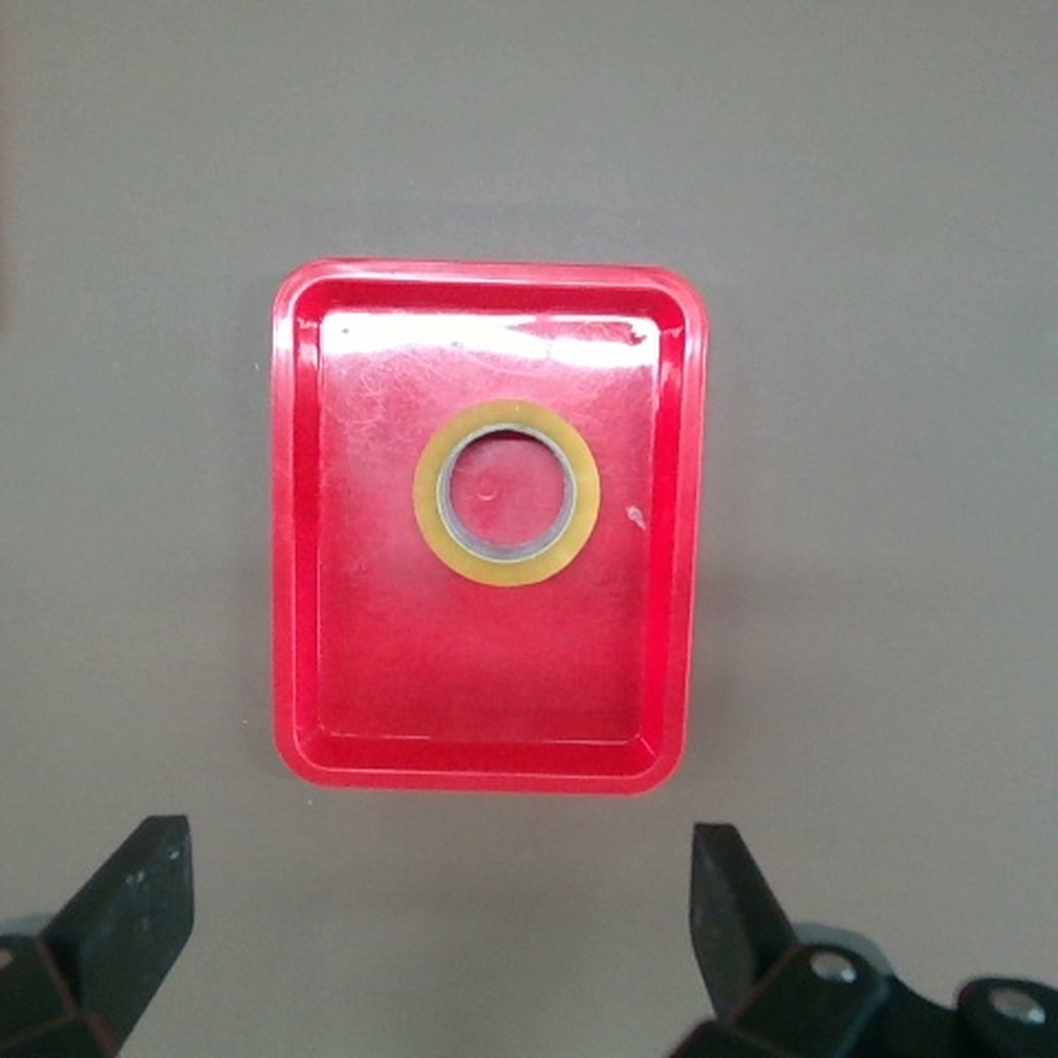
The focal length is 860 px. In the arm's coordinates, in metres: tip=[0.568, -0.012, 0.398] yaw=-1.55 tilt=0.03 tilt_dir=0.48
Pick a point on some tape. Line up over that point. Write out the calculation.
Tape: at (523, 563)
Where the gripper would land: (489, 579)
Offset right in the picture ≈ 0.020 m
Offset up in the picture ≈ 0.010 m
Picture right, in the arm's axes = (cos(yaw), sin(yaw)) = (cos(-1.55), sin(-1.55)) = (0.021, -1.000)
Picture up, in the arm's axes = (-sin(yaw), cos(yaw)) = (1.000, 0.021)
Move = offset right × picture right + offset up × picture up = 0.020 × (0.021, -1.000) + 0.010 × (1.000, 0.021) = (0.010, -0.020) m
Goal = tip + move = (0.568, -0.012) + (0.010, -0.020) = (0.578, -0.032) m
Distance to move = √(0.010² + (-0.020)²) = 0.022 m
Already lined up (within 0.02 m)? 0.022 ≥ 0.02, so no
